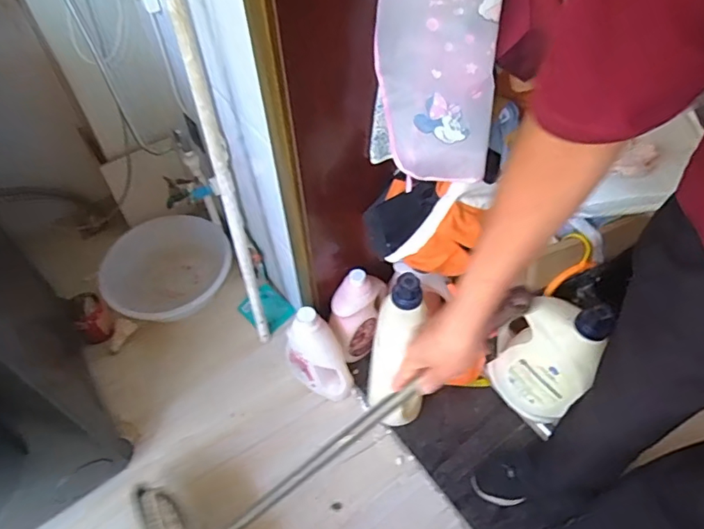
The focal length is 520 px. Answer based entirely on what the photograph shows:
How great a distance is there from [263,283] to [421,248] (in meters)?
0.597

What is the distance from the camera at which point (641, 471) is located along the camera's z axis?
0.803m

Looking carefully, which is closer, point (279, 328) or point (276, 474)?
point (276, 474)

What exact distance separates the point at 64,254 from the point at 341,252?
0.855m

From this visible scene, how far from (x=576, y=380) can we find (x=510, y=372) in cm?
15.7

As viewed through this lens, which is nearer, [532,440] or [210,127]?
[210,127]

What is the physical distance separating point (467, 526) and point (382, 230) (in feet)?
2.047

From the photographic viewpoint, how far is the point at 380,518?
1065mm

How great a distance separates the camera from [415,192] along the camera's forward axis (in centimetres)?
95.0

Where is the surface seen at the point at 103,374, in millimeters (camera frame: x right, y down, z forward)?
(-613, 272, 1273)

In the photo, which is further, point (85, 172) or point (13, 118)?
point (85, 172)

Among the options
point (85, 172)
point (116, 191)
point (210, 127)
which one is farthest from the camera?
point (85, 172)

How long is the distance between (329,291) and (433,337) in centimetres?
66.3

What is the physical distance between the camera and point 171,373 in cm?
128.6

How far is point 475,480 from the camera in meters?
1.082

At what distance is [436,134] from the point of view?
819 millimetres

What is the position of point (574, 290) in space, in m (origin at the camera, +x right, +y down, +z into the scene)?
(0.457, 0.054, 1.060)

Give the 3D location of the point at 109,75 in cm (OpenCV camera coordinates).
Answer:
(-50.8, -39.5, 108.2)

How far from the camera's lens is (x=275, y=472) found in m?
1.133

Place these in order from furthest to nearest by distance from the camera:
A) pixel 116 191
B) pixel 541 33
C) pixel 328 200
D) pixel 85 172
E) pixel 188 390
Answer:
1. pixel 85 172
2. pixel 116 191
3. pixel 188 390
4. pixel 328 200
5. pixel 541 33

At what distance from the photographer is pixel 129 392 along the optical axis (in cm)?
124.7

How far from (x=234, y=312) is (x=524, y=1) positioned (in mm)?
1014

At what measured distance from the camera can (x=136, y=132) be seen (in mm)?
1209
